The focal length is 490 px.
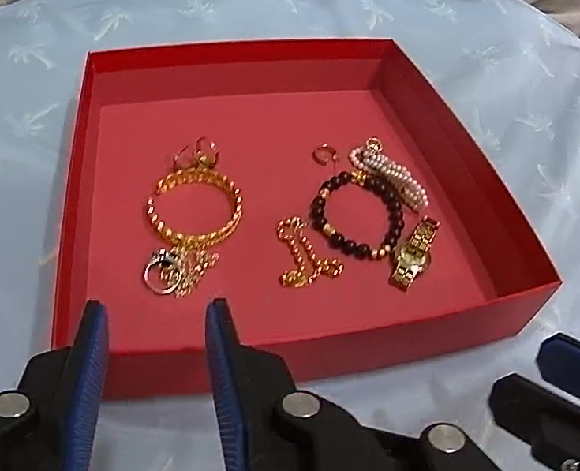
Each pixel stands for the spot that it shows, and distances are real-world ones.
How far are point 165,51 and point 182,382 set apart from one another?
9.42 inches

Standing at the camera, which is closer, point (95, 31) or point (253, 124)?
point (253, 124)

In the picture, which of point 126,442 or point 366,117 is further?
point 366,117

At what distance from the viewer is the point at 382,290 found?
270mm

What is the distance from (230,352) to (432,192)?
25.7 cm

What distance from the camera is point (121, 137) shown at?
32.2 centimetres

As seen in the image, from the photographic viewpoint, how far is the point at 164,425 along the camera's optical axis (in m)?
0.20

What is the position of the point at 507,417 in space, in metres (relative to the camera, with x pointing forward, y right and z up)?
(0.137, 0.072, -0.057)

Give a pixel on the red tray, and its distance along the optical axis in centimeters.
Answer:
(301, 345), 19.1 centimeters

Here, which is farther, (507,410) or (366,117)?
(366,117)

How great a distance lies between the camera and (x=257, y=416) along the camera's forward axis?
0.268 feet

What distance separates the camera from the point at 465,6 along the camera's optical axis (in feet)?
1.59

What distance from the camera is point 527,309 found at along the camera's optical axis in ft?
0.76

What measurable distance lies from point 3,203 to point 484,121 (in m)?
0.39

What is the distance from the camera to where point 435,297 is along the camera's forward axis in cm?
27.1

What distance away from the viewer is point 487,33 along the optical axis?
1.536 feet

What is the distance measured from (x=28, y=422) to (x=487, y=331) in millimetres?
223

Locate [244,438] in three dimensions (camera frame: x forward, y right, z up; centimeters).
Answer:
(7.7, -0.6, -3.4)

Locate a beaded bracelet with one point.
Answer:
[359,214]
